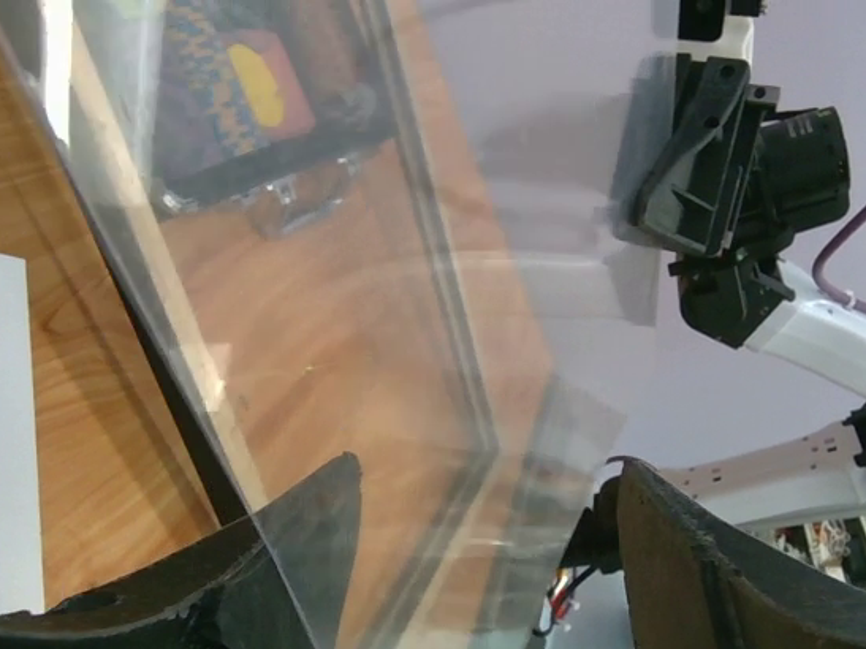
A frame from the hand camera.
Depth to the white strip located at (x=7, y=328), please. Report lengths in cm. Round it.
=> 25 cm
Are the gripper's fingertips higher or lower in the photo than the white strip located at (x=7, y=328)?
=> lower
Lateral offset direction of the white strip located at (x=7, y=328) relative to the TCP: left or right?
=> left
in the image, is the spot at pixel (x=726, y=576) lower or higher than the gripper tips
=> lower
